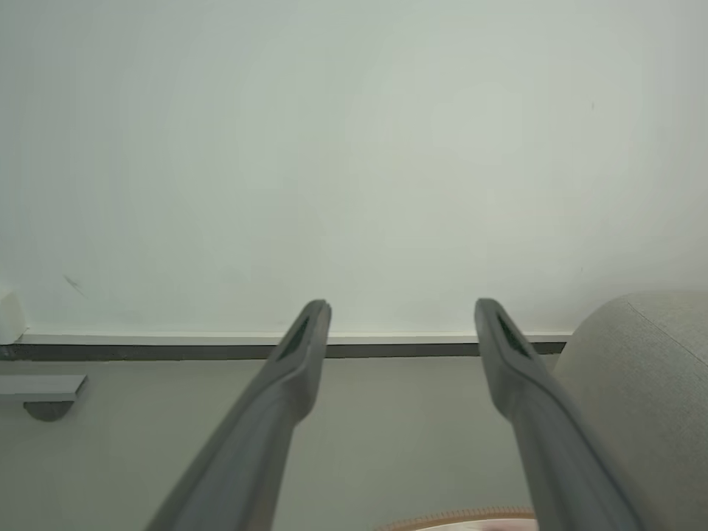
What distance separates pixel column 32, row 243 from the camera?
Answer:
629 millimetres
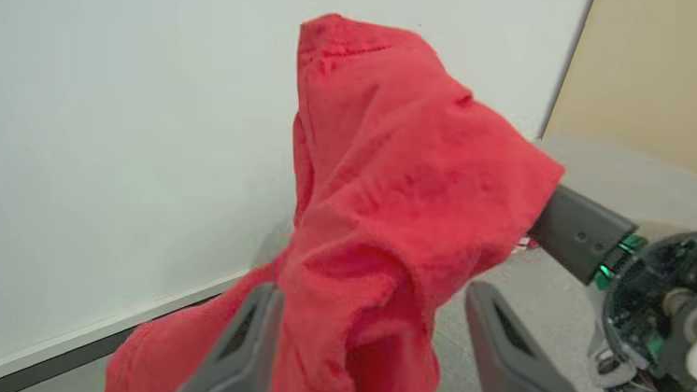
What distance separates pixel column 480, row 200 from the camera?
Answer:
148 millimetres
